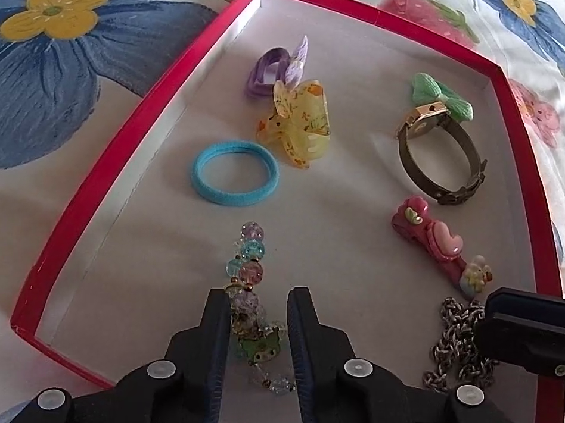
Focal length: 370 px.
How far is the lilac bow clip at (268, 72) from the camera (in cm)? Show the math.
Real span ≈ 3.6 cm
Opposite edges: (246, 81), (305, 59)
Span in pixels = √((305 − 246)² + (81 − 59)²) = 63 px
Depth = focal length × real span ÷ span in pixels = 370 × 3.6 ÷ 63 = 21.1 cm
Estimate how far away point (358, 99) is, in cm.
21.8
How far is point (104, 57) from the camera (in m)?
0.191
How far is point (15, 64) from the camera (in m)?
0.177
